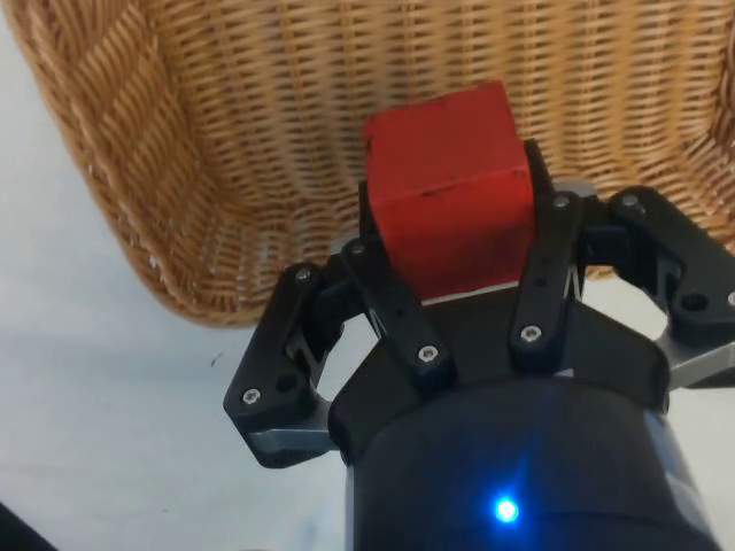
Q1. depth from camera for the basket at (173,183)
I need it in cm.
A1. 31 cm, roughly.

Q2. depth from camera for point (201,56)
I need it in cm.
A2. Approximately 30 cm.

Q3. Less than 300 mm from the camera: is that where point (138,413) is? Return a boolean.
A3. False

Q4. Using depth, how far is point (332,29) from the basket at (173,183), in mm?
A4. It comes to 96 mm.

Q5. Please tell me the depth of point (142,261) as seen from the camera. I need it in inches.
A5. Depth: 12 in.

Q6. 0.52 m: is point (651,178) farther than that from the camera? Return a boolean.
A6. False

